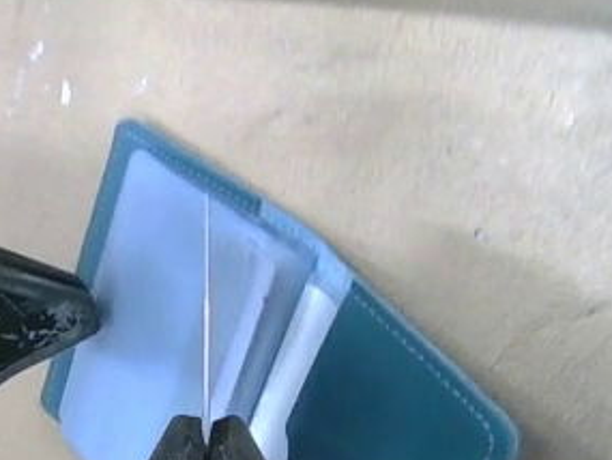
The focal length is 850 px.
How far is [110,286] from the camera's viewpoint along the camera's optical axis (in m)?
0.25

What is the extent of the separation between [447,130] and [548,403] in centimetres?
6.2

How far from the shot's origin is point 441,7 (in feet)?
0.63

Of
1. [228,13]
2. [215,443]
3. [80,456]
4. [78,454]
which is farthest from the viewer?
[78,454]

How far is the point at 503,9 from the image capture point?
0.18m

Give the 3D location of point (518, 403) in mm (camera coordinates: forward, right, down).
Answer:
(179, 44, 36)

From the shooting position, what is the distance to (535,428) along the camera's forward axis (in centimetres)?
17.7

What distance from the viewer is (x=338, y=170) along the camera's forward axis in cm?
20.9

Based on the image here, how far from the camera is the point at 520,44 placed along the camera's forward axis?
18.1 cm

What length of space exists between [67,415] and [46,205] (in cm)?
7.3

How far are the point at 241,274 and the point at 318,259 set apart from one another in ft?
0.07

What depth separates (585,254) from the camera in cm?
17.1

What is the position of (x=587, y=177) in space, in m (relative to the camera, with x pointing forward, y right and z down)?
(0.172, 0.054, -0.010)

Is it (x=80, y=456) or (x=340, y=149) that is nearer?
(x=340, y=149)

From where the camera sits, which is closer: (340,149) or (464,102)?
(464,102)

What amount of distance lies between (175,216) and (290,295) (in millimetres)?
45

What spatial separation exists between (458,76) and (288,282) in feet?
0.20

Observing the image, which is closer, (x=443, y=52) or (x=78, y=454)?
(x=443, y=52)

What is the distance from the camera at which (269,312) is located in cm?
20.8

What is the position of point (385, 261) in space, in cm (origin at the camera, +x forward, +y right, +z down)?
(20.0, 1.8, 0.8)

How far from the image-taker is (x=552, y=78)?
17.6 cm

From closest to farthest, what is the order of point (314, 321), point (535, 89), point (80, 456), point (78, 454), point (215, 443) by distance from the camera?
point (215, 443) < point (535, 89) < point (314, 321) < point (80, 456) < point (78, 454)
